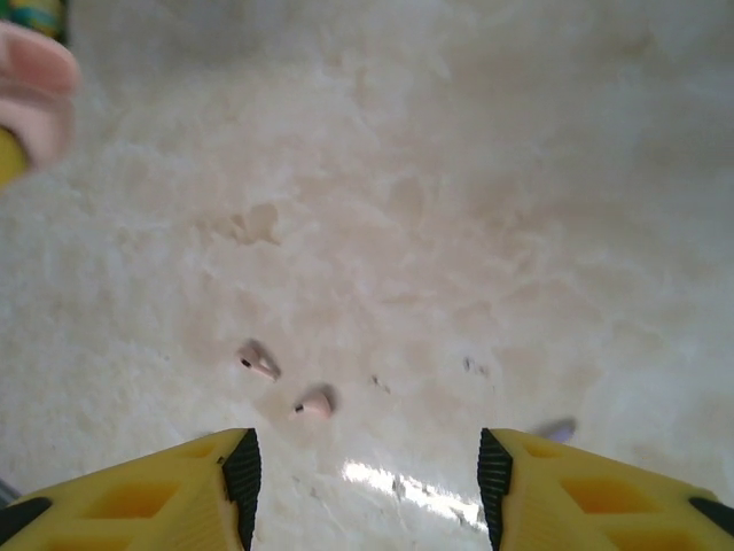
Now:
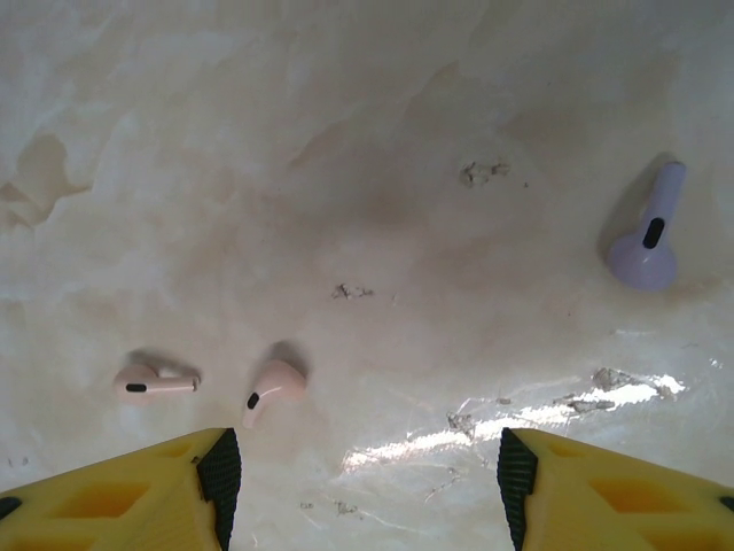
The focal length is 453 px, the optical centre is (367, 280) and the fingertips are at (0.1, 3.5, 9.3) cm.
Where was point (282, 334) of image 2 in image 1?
[333, 382]
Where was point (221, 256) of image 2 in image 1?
[325, 323]
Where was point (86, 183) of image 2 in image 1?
[278, 241]
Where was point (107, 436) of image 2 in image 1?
[216, 375]
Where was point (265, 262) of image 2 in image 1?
[344, 340]
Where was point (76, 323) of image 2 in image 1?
[233, 305]
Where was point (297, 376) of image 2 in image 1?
[327, 409]
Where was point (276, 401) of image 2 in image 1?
[311, 415]
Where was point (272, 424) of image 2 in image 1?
[303, 425]
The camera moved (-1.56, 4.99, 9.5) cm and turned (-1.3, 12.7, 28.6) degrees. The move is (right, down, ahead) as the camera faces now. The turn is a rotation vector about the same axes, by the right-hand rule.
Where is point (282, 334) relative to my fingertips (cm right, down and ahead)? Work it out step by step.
Match in image 1: (333, 382)
Lens distortion: small
Corrected for the turn = (333, 382) rotated by (1.3, -12.7, -28.6) degrees = (286, 403)
Shift in y = 403 - 334 = 69 px
Pixels from centre = 403 - 280 = 123 px
Depth = (focal length * move down - pixels from centre * move ahead) / shift = (453 * 4.99 - 123 * 9.5) / 69 = (2260.47 - 1168.5) / 69 = 1091.97 / 69 = 15.8 cm
Right of the camera = (x - centre x) * depth / focal length = (282 - 367) * 15.8 / 453 = -3.0 cm
Down from the camera = (y - centre y) * depth / focal length = (334 - 280) * 15.8 / 453 = 1.9 cm
From the fingertips = (right, down, depth) - fingertips = (-3.0, 1.9, 15.8) - (0.1, 3.5, 9.3) = (-3.1, -1.6, 6.5) cm
Between the fingers? no
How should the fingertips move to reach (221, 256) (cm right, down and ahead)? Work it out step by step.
Match in image 1: (325, 323)
Lens distortion: small
Corrected for the turn = (325, 323) rotated by (1.3, -12.7, -28.6) degrees = (249, 355)
Shift in y = 355 - 256 = 99 px
Pixels from centre = 355 - 280 = 75 px
Depth = (focal length * move down - pixels from centre * move ahead) / shift = (453 * 4.99 - 75 * 9.5) / 99 = (2260.47 - 712.5) / 99 = 1547.97 / 99 = 15.6 cm
Right of the camera = (x - centre x) * depth / focal length = (221 - 367) * 15.6 / 453 = -5.0 cm
Down from the camera = (y - centre y) * depth / focal length = (256 - 280) * 15.6 / 453 = -0.8 cm
From the fingertips = (right, down, depth) - fingertips = (-5.0, -0.8, 15.6) - (0.1, 3.5, 9.3) = (-5.1, -4.3, 6.3) cm
Between the fingers? no
